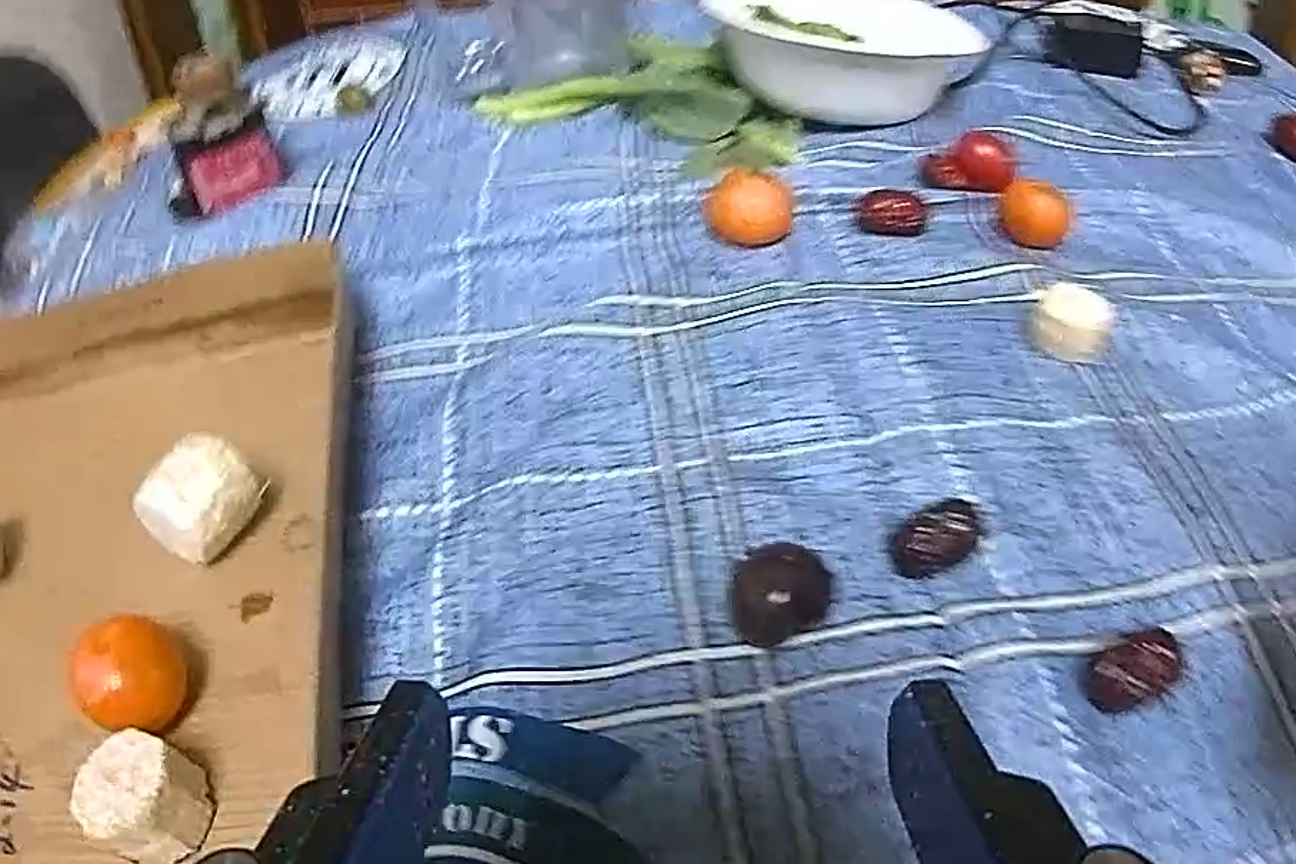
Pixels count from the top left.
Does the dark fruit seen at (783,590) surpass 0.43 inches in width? Yes
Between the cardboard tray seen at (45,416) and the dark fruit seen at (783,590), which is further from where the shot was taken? The cardboard tray
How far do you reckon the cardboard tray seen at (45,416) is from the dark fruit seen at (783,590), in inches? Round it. About 12 inches
